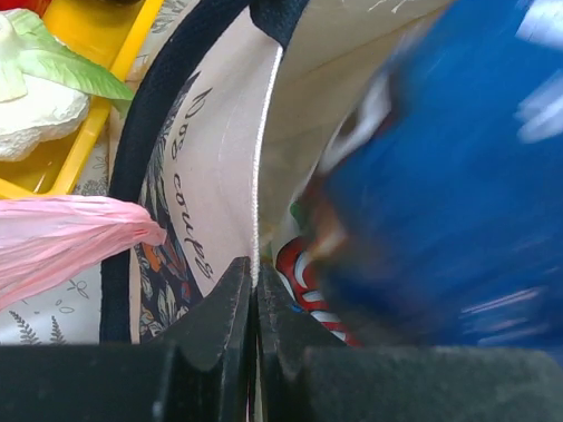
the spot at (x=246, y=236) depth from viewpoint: 5 inches
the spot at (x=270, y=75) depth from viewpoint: 5 inches
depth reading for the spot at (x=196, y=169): 6 inches
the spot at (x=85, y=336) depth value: 13 inches
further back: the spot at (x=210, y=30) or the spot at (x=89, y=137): The spot at (x=89, y=137)
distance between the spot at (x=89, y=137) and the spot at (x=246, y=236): 8 inches
